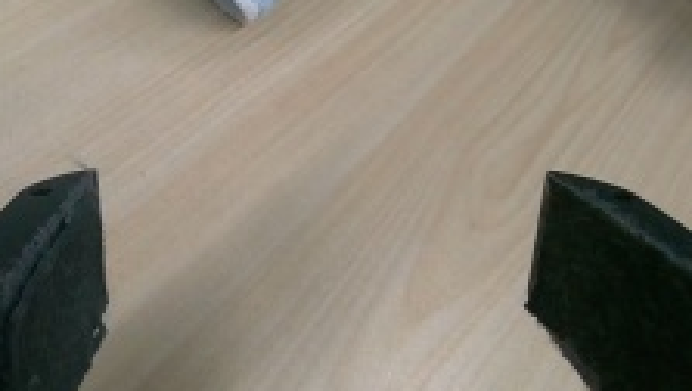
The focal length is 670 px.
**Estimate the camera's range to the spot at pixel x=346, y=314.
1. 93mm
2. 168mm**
2.

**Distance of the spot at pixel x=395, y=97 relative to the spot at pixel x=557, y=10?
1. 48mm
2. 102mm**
2.

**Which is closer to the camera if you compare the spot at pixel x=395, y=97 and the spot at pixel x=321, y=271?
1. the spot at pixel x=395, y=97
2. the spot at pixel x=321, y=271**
2.

